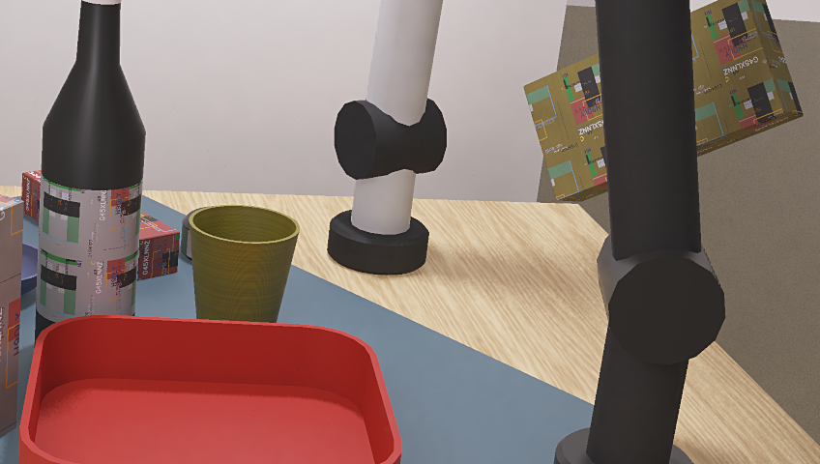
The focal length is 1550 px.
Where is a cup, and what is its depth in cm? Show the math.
Location: (241, 266)
Edges: (192, 260), (290, 265)
Apparent span = sqrt((290 - 192)**2 + (265 - 260)**2) = 98 px
Physical span ~ 7.9 cm
Depth = focal length * physical span / apparent span = 1550 * 7.9 / 98 = 124.9 cm
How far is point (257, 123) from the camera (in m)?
1.779
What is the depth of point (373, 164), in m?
1.416
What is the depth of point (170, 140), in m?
1.762
